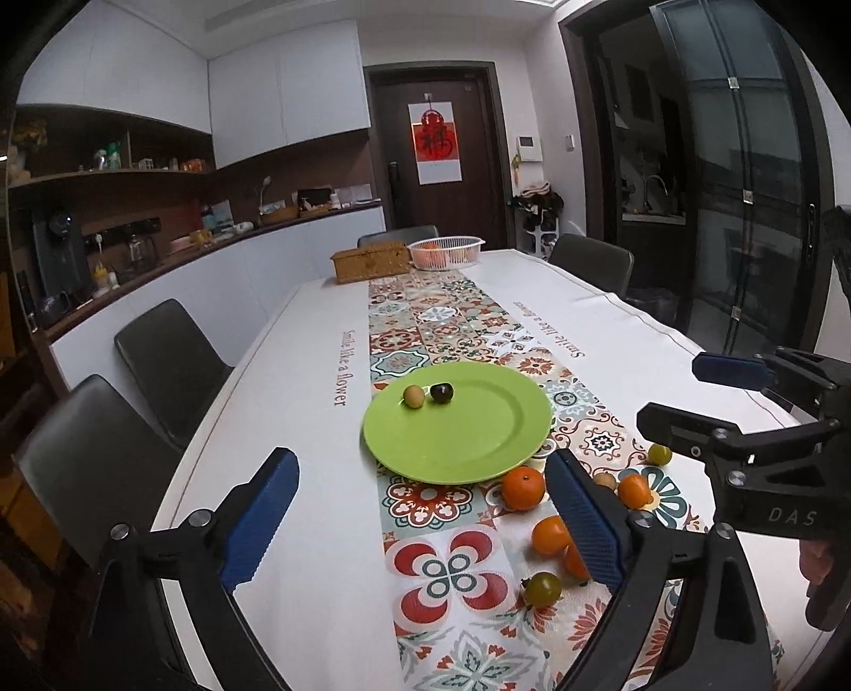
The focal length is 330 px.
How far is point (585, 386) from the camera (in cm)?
41.3
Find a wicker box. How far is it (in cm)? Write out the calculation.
Location: (382, 260)
Edge pixels: (335, 268), (409, 255)
Size in the image = sqrt((409 - 335)^2 + (268 - 255)^2) = 75 px
Actual size ≈ 25.3 cm
Depth = focal length * actual size / size in the image = 330 * 25.3 / 75 = 111.3 cm
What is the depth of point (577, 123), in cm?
144.5
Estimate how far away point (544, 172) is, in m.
2.048
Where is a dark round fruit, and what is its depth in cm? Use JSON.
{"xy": [441, 392], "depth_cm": 40.9}
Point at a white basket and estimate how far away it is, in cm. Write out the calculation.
Location: (456, 250)
Edge pixels: (411, 256), (479, 250)
Size in the image = sqrt((479 - 411)^2 + (256 - 250)^2) = 68 px
Actual size ≈ 23.4 cm
Depth = focal length * actual size / size in the image = 330 * 23.4 / 68 = 113.6 cm
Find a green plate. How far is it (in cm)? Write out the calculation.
Location: (498, 416)
Edge pixels: (362, 426), (550, 420)
Size in the image = sqrt((550 - 362)^2 + (426 - 420)^2) = 188 px
Actual size ≈ 21.4 cm
Depth = focal length * actual size / size in the image = 330 * 21.4 / 188 = 37.6 cm
